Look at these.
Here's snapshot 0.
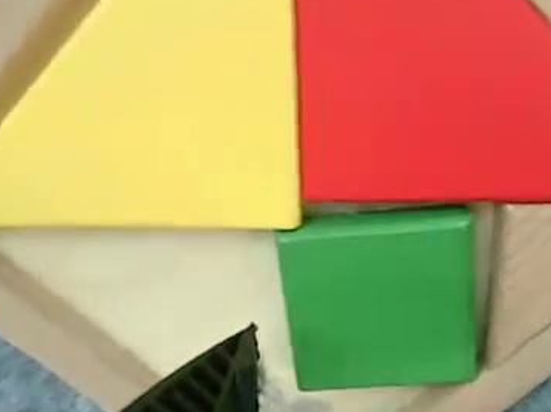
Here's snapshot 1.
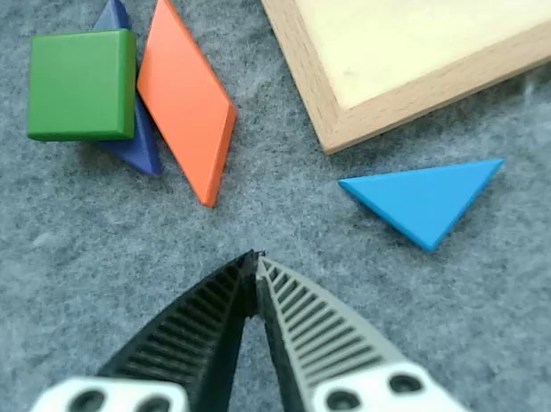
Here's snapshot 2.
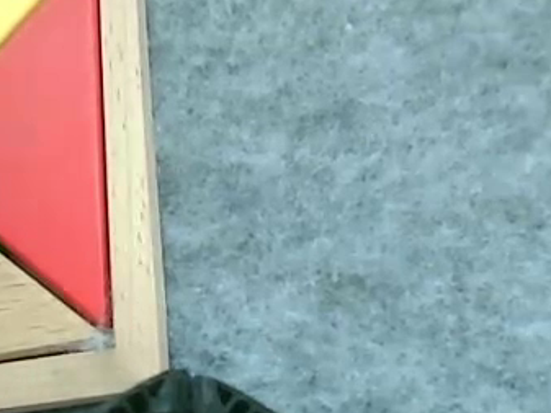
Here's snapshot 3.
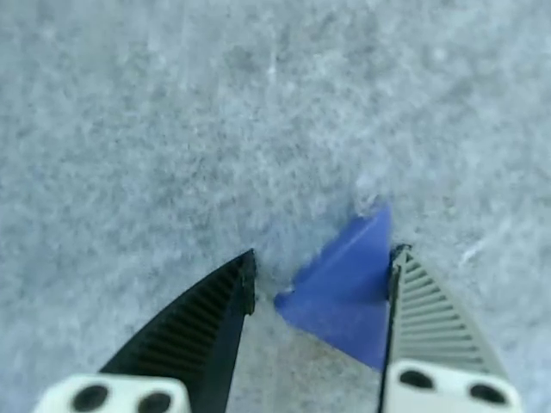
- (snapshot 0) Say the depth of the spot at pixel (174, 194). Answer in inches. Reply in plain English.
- 4.7 inches or so.
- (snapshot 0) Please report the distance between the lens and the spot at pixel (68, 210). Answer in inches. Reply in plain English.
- 4.8 inches, roughly.
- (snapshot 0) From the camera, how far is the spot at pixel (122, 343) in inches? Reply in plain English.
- The camera is 5.5 inches from the spot at pixel (122, 343).
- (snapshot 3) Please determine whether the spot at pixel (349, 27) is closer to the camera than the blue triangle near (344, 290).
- yes
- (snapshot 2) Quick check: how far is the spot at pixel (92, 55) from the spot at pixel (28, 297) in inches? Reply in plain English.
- Estimated: 2.3 inches.
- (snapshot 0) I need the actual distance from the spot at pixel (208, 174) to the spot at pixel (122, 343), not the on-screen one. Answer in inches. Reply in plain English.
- About 1.7 inches.
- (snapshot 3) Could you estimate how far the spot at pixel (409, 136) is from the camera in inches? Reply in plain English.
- It's about 3.9 inches away.
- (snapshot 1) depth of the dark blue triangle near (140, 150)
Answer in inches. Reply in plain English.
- 5.2 inches from the camera.
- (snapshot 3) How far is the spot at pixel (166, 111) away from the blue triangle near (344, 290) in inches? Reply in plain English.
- Looks like 2.8 inches.
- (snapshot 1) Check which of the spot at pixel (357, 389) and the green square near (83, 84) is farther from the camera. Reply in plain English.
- I think the green square near (83, 84).
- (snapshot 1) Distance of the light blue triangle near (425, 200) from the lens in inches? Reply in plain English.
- It's 4.4 inches away.
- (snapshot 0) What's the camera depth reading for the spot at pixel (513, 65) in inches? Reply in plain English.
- Close to 4.3 inches.
